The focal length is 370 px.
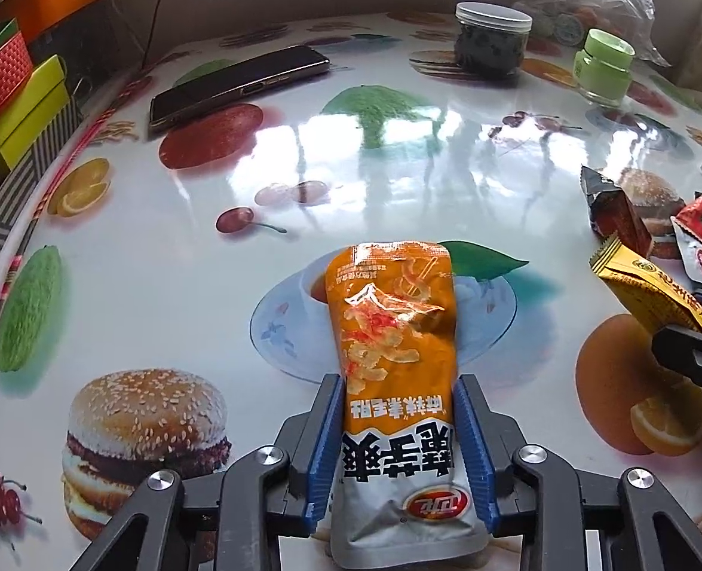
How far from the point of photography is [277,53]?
302mm

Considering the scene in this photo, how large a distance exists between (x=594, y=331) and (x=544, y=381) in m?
0.04

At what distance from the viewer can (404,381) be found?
115 millimetres

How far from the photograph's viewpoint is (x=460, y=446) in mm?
106

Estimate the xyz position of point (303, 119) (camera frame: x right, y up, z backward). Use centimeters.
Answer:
(-3.6, 11.5, -23.6)

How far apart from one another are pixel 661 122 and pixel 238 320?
16.05 inches

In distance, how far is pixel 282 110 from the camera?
0.25m

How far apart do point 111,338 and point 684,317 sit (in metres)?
0.25

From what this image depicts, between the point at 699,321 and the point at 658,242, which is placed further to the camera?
the point at 658,242

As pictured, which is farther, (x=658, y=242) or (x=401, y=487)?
(x=658, y=242)

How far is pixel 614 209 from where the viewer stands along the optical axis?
144 mm

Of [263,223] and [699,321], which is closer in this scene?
[699,321]

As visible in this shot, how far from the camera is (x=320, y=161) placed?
0.21 meters

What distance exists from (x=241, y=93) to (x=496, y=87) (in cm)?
21.2

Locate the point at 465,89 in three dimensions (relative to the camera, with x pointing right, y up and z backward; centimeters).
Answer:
(8.8, 15.9, -25.6)

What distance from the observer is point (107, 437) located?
122mm

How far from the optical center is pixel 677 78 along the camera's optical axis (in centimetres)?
42.6

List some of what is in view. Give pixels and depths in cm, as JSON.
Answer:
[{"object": "dark jar", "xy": [491, 40], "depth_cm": 25.0}, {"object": "green-lidded jar", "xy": [605, 67], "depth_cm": 22.5}, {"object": "phone", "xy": [238, 85], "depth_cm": 26.3}]
